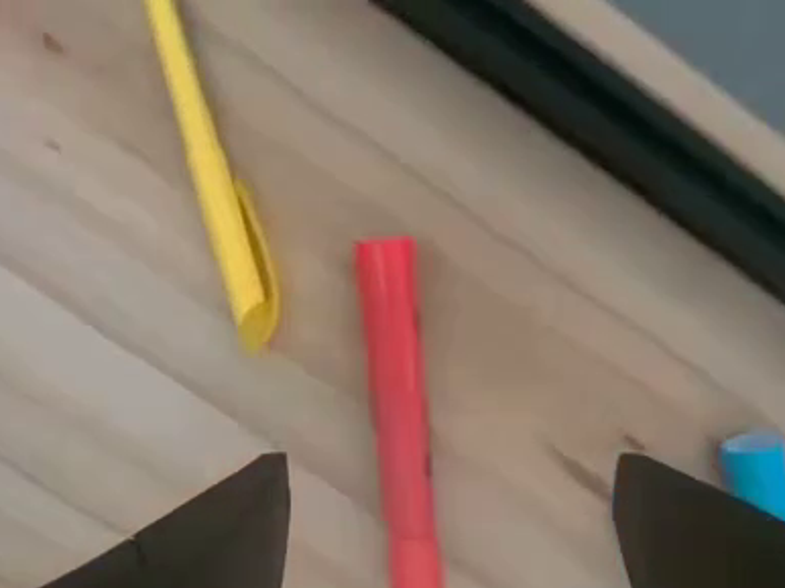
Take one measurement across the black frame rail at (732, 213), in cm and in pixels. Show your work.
Actual size ≈ 2.5 cm
Edges: (708, 247), (758, 178)
Size in the image = √((758 − 708)² + (247 − 178)²) = 85 px
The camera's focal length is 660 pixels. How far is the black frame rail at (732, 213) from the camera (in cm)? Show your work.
Distance from the camera = focal length × actual size / size in the image = 660 × 2.5 / 85 = 19.4 cm
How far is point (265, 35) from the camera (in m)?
0.198
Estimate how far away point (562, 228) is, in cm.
20.7
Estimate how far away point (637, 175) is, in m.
0.198
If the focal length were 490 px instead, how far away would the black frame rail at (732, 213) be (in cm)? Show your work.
Distance from the camera = focal length × actual size / size in the image = 490 × 2.5 / 85 = 14.4 cm
